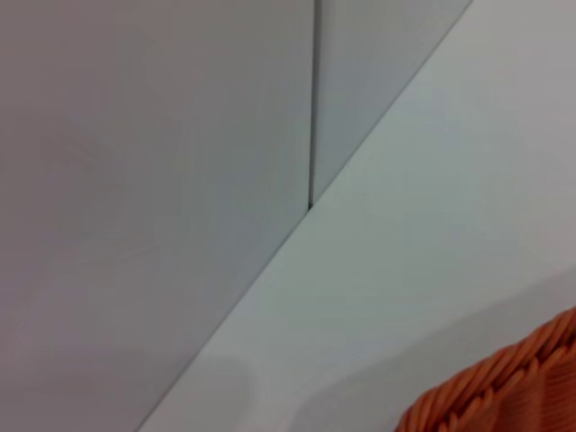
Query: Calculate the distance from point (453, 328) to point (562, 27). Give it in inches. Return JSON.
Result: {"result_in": 10.8}
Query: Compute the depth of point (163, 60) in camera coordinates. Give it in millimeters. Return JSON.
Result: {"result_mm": 158}
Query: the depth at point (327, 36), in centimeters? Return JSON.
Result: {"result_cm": 24.4}
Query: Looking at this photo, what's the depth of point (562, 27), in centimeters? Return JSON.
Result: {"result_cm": 43.0}
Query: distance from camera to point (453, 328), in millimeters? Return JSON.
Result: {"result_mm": 300}
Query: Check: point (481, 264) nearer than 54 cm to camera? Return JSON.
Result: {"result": true}
